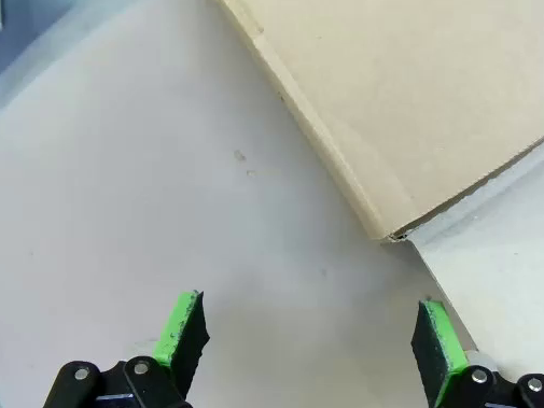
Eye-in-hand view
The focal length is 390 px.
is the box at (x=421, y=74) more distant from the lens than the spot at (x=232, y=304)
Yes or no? no
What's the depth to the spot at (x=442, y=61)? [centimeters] Estimated at 11.4 cm.
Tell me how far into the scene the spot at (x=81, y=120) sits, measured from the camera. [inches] That's 11.1 in.
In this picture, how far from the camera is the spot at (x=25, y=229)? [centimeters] 28.3 cm or so.
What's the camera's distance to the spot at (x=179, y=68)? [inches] 10.6 in from the camera.
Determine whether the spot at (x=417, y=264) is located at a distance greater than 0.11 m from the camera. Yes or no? yes
